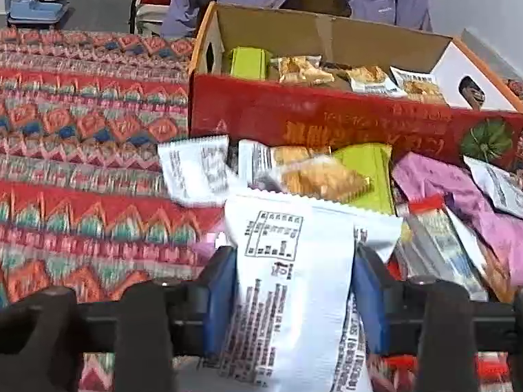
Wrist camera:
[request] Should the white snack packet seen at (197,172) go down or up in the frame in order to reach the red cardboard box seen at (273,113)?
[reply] Up.
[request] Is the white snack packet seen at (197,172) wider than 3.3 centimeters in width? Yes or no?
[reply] Yes.
